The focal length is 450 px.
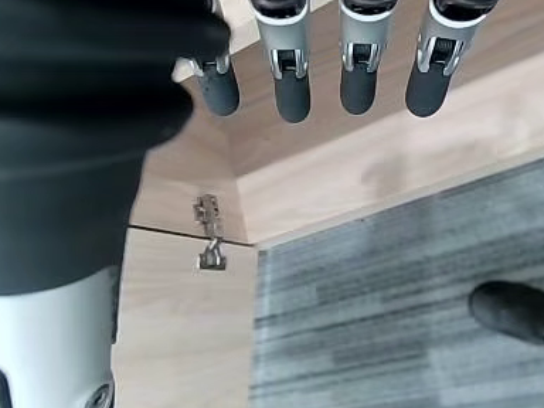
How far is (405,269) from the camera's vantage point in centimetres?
63.6

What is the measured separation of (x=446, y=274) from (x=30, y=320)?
2.029ft

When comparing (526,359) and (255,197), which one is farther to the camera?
(255,197)

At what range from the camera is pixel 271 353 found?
70.5cm

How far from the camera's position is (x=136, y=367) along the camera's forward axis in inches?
17.91

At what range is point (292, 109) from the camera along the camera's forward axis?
18.3cm

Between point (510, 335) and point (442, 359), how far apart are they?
0.301ft

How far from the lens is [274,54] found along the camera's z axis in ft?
0.482

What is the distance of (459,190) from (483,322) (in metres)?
0.177

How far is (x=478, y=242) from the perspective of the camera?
60.2 cm

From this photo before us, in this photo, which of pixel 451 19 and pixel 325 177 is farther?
pixel 325 177

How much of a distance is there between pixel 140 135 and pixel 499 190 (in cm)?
62.5

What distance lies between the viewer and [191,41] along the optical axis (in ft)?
0.205

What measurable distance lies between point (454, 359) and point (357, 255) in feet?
0.613

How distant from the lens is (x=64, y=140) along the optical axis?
5.1cm

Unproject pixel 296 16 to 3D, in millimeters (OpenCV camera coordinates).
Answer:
(7, -51, 123)

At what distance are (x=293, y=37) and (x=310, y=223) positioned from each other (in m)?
0.514

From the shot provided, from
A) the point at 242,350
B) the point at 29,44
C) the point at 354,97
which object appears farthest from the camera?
the point at 242,350

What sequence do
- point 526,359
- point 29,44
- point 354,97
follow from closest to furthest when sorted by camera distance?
point 29,44 < point 354,97 < point 526,359

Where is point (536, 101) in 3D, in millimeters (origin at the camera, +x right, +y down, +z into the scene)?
(313, -122, 533)

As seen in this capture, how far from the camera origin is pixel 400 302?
0.634 m

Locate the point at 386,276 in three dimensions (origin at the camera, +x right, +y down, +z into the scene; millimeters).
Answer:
(165, 106, 646)

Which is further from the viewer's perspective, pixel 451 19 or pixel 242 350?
pixel 242 350
